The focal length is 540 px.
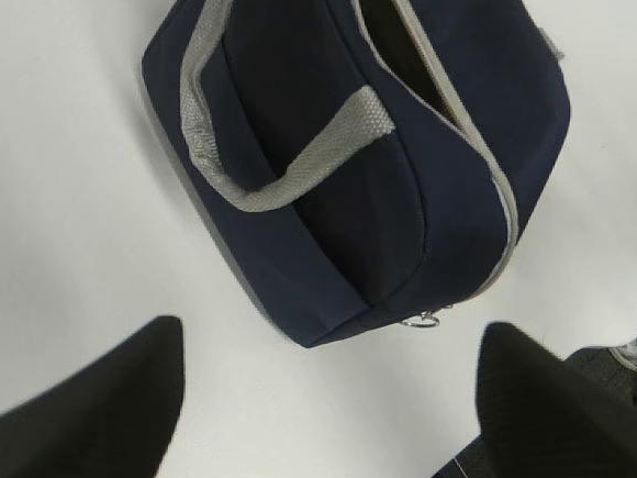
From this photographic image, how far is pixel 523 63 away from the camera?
0.833 feet

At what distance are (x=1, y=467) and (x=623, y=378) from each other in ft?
4.545

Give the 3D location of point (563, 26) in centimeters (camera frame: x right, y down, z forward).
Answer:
(24.0, -20.7, 52.5)

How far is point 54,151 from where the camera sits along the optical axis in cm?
36.9

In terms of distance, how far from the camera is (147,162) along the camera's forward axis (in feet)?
1.256

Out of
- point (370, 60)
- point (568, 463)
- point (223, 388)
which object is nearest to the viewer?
point (568, 463)

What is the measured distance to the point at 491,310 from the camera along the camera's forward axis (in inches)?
16.38

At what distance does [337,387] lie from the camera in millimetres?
370

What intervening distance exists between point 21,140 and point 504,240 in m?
0.318

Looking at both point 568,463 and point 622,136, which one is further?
point 622,136

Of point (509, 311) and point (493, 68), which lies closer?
point (493, 68)

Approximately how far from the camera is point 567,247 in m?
0.450

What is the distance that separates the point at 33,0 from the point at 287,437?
357mm

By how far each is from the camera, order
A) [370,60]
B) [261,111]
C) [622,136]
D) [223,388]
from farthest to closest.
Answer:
[622,136] → [223,388] → [261,111] → [370,60]

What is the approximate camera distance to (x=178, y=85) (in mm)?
332

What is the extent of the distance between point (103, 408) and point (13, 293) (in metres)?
0.301

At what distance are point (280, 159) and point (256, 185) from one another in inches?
0.94

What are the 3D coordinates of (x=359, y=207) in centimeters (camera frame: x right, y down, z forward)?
(1.8, -1.4, 23.7)

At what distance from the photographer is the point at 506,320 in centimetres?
41.7

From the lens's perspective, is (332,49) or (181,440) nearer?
(332,49)

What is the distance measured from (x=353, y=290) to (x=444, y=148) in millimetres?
93

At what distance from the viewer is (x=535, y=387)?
0.094 m

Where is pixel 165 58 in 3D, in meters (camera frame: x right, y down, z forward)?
(-0.095, -0.112, 0.338)
